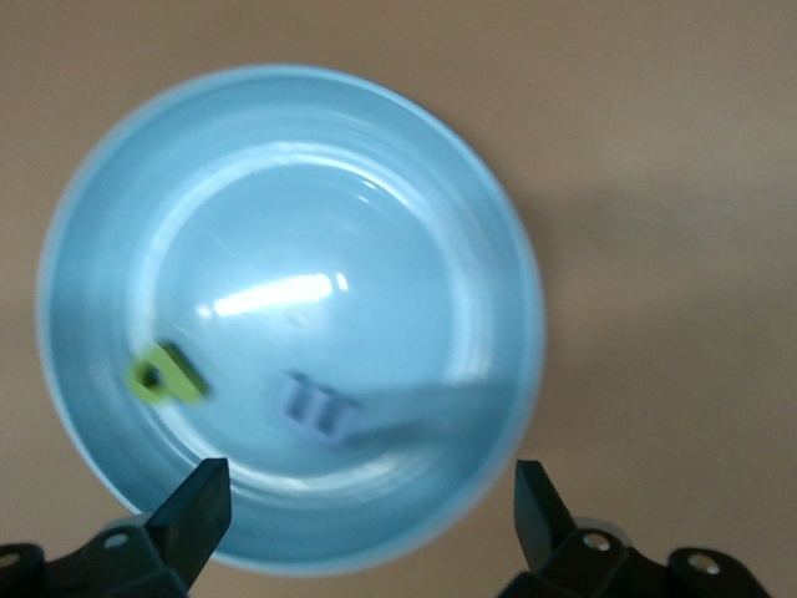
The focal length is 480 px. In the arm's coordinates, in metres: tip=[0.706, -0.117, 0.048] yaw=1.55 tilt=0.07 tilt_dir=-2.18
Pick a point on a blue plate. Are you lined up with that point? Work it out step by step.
Blue plate: pixel (411, 199)
Where the gripper would land: (384, 443)
Error right in the picture ≈ 0.014 m
Error up in the picture ≈ 0.102 m
Picture right, in the arm's axes = (cos(yaw), sin(yaw)) = (cos(1.55), sin(1.55)) = (0.021, 1.000)
Picture up, in the arm's axes = (-sin(yaw), cos(yaw)) = (-1.000, 0.021)
Move = error right × picture right + error up × picture up = 0.014 × (0.021, 1.000) + 0.102 × (-1.000, 0.021) = (-0.102, 0.016) m
New position = tip + move = (0.706, -0.117) + (-0.102, 0.016) = (0.604, -0.101) m
Distance to move = √((-0.102)² + 0.016²) = 0.103 m
Lined up (within 0.02 m)? 0.103 ≥ 0.02, so no
